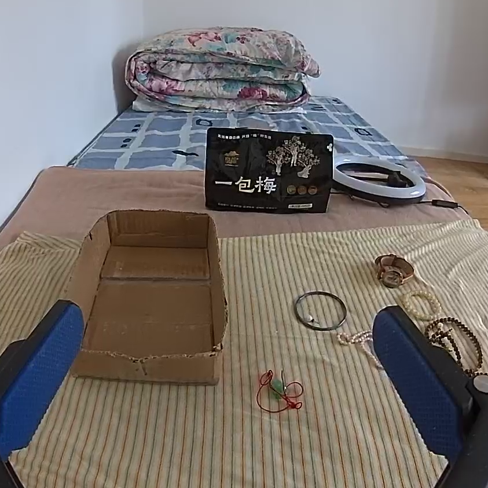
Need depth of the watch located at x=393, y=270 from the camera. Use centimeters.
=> around 48.1 cm
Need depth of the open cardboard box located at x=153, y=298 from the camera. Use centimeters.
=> around 45.1 cm
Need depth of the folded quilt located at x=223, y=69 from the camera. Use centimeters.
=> around 130.1 cm
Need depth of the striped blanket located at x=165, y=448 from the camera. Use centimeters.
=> around 27.7 cm
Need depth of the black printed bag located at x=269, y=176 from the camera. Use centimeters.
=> around 65.1 cm
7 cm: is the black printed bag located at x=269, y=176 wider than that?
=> yes
